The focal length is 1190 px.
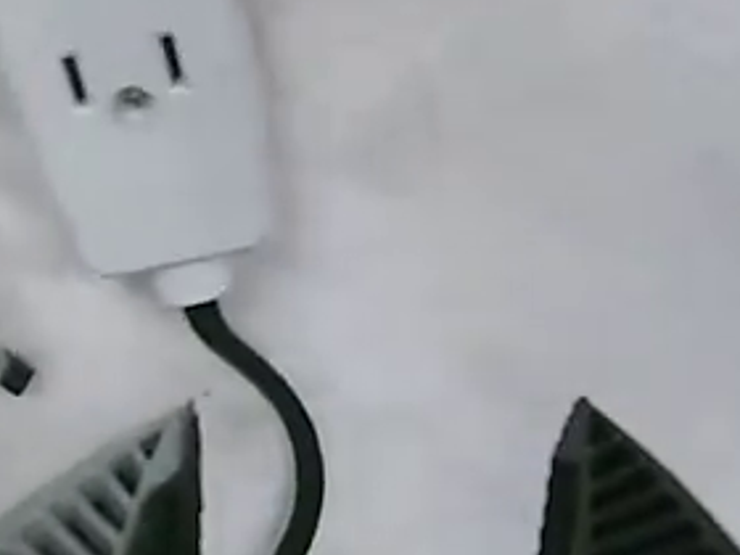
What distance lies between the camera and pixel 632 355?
194 mm

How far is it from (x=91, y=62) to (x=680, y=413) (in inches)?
4.32

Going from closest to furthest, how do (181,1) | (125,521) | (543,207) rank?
(125,521) → (181,1) → (543,207)

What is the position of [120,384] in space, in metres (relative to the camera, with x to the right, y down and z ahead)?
(-0.040, 0.017, 0.188)

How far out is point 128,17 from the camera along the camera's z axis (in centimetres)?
16.0

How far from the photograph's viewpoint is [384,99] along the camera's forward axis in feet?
0.557

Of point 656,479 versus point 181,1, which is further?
point 181,1

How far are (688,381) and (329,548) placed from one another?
0.066m

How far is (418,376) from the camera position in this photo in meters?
0.192

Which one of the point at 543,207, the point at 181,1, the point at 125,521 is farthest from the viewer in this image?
the point at 543,207

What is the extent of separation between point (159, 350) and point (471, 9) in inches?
2.77

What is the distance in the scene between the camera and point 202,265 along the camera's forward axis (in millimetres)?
179

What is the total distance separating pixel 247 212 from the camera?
0.175 metres

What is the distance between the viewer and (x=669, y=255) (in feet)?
0.610

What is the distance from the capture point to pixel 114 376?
0.187 m

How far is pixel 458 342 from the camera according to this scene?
0.623ft

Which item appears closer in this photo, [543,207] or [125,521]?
[125,521]

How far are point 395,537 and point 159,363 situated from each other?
5.3cm

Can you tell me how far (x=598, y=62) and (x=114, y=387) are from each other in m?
0.089

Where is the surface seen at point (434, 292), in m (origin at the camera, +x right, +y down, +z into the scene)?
(0.010, 0.002, 0.185)

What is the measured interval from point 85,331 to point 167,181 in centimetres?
2.9

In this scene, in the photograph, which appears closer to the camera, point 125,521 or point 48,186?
point 125,521

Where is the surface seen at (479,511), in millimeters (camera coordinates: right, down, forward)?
(18, 39, 206)
